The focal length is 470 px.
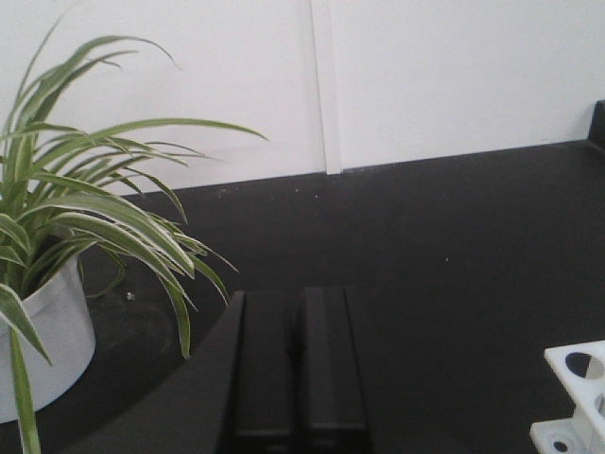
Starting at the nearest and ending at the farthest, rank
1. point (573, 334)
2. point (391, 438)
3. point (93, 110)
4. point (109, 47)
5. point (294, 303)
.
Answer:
point (391, 438) → point (294, 303) → point (573, 334) → point (109, 47) → point (93, 110)

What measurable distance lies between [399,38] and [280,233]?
1.124ft

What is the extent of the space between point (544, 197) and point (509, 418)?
380 millimetres

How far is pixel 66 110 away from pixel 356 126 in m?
0.46

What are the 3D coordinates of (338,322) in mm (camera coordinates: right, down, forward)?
(10, 24, 99)

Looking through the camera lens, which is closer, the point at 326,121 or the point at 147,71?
the point at 147,71

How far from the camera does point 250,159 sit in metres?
0.80

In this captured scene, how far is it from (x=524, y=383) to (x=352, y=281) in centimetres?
20.5

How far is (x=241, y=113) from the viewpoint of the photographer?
29.62 inches

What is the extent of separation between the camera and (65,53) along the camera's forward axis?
69.4cm

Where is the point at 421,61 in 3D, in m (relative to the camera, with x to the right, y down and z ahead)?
(0.197, -0.225, 0.722)

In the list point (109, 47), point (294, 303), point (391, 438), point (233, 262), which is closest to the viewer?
point (391, 438)

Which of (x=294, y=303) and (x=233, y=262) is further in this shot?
(x=233, y=262)

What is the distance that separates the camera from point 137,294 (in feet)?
1.90

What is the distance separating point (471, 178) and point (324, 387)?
70.6 centimetres

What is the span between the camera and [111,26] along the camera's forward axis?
67.8cm

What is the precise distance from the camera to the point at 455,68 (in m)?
0.73

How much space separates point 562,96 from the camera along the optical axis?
76.1 centimetres

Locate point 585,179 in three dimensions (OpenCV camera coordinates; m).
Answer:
(0.429, -0.041, 0.692)

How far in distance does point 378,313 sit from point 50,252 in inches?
12.86

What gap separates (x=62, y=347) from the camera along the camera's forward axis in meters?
0.44

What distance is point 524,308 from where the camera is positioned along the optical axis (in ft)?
1.60

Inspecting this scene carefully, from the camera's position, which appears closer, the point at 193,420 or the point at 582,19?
the point at 193,420
